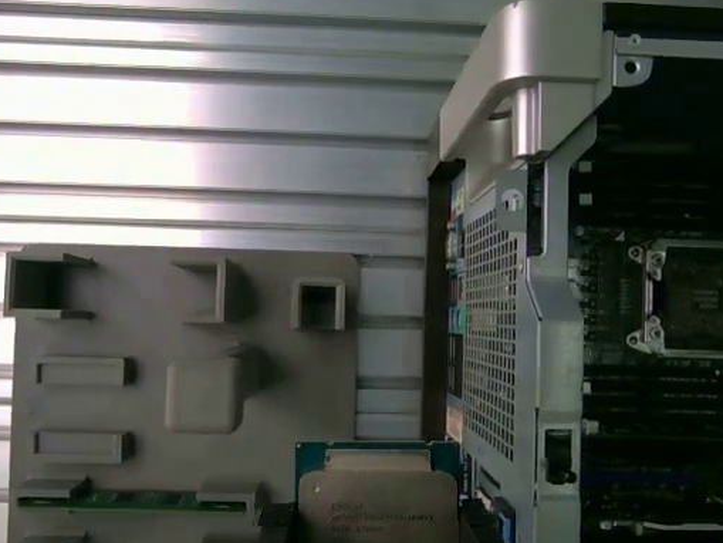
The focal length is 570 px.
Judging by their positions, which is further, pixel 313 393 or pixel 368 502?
pixel 313 393

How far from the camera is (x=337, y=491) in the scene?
0.146 metres

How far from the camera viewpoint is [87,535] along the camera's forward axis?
34.0 cm

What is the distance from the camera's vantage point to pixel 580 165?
0.349 meters

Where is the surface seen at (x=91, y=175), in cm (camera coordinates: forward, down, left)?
(36.7, -6.3, 17.7)

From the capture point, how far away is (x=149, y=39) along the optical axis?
377mm

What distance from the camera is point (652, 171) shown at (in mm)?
368

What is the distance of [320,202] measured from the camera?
376 millimetres

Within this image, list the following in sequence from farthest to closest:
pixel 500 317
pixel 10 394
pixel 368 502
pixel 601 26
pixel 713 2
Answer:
pixel 713 2, pixel 10 394, pixel 500 317, pixel 601 26, pixel 368 502

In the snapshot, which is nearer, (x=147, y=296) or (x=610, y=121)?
(x=610, y=121)

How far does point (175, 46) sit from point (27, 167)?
12.6cm

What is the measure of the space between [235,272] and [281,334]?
0.050 metres

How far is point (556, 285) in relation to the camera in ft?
0.714

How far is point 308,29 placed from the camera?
384 mm

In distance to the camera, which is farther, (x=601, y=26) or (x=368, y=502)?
(x=601, y=26)

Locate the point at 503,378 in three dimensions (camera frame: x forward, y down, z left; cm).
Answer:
(24.5, 4.7, -6.2)

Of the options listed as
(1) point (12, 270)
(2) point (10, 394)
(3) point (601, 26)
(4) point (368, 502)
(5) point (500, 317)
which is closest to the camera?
(4) point (368, 502)

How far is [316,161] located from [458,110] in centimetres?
12.3

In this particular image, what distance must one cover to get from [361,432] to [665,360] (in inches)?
7.85

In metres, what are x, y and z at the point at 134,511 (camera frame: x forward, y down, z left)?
(0.320, 0.142, 0.135)

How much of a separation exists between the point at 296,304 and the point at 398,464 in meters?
0.181

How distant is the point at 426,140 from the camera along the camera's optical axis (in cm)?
38.4

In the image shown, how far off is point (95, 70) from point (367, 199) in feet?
0.653
